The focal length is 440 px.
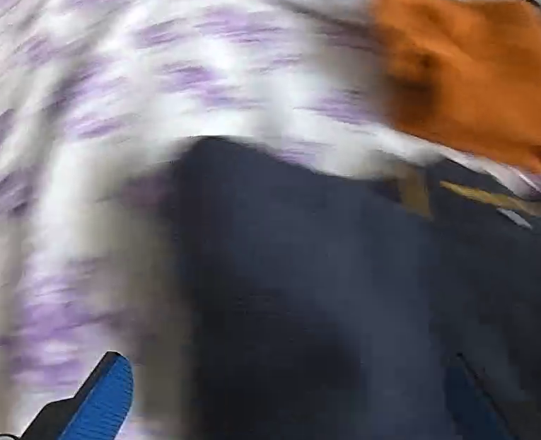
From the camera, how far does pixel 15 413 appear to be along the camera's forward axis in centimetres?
12.4

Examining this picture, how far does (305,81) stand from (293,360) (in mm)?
224

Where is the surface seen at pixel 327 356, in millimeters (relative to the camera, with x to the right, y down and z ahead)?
(22, 53, 162)

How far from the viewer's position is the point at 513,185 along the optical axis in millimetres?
274

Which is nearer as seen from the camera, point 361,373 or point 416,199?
point 361,373

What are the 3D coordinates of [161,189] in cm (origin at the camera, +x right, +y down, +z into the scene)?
(-5.5, -1.6, 21.6)

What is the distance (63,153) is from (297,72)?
187mm

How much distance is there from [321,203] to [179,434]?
12.3cm

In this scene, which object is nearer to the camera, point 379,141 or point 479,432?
point 479,432

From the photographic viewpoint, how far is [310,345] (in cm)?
16.4

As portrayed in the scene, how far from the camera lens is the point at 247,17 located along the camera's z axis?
0.36 metres

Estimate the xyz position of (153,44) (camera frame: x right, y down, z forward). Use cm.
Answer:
(-9.0, -13.5, 30.8)

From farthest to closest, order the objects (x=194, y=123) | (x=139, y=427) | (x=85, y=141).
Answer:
(x=194, y=123) > (x=85, y=141) > (x=139, y=427)

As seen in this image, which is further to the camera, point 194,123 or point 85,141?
point 194,123

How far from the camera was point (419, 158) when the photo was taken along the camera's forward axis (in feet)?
0.92

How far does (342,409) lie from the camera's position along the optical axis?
14.8 cm

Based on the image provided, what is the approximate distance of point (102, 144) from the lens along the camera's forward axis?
0.756 ft

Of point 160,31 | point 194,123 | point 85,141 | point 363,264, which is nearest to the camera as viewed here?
point 363,264

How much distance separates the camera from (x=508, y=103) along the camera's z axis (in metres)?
0.27

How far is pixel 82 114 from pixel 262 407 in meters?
0.20

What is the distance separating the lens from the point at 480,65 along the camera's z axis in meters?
0.29

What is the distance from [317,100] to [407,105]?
65 mm

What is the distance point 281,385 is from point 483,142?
0.23 metres
